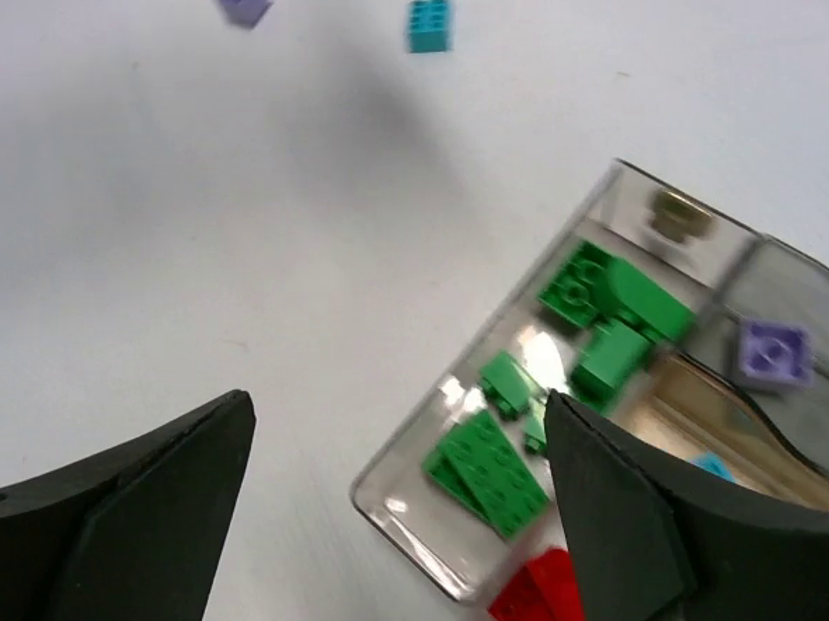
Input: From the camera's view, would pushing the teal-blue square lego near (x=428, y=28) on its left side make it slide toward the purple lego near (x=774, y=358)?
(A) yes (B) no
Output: (A)
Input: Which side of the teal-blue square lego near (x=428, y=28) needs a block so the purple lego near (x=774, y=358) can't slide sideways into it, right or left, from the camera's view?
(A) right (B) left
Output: (A)
